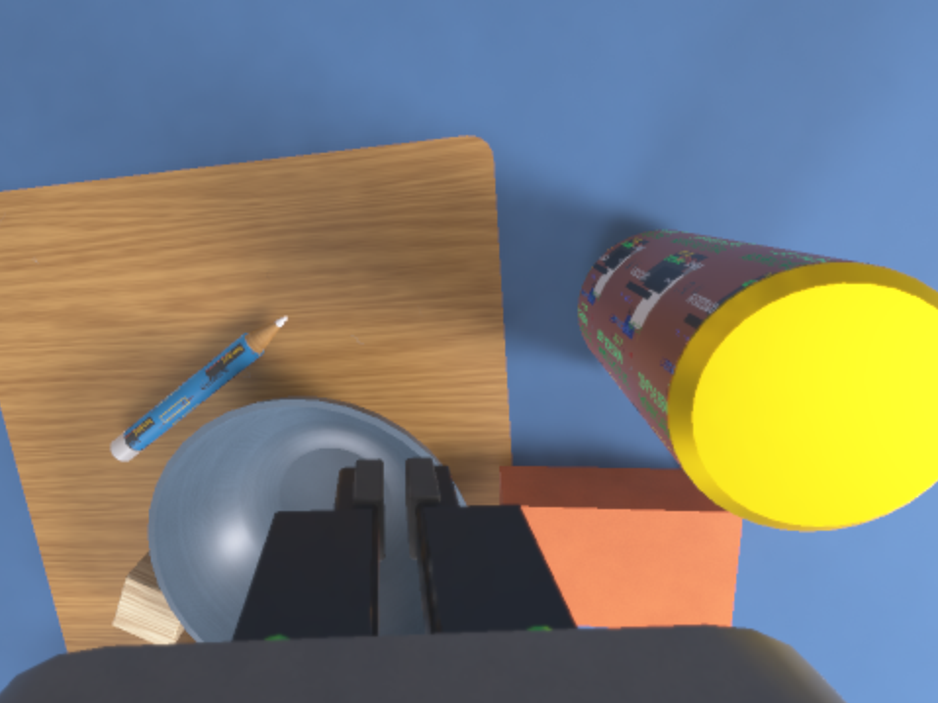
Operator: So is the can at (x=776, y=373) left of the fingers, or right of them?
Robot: Right, that's it.
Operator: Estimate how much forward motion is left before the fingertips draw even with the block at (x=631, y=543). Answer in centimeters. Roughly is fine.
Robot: 6 cm.
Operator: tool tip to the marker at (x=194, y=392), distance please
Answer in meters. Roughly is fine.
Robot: Around 0.15 m to the marker at (x=194, y=392).
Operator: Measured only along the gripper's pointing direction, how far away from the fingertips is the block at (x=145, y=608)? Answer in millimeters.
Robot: Close to 104 mm.
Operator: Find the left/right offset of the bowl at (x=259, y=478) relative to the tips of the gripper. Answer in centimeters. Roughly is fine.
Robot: 7 cm left, roughly.
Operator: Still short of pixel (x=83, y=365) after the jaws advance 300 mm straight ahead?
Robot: No.
